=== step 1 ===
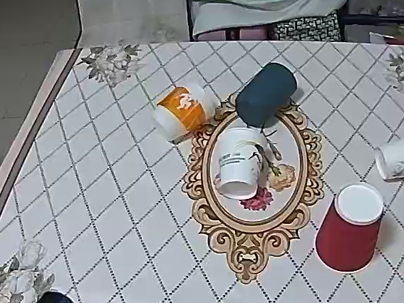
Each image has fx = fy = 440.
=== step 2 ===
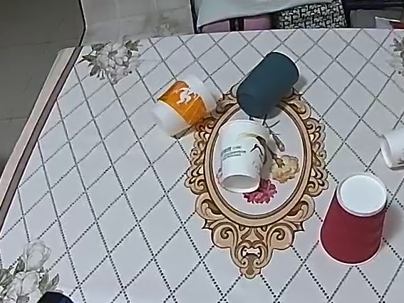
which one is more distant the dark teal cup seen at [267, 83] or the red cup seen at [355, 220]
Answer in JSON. {"value": "dark teal cup"}
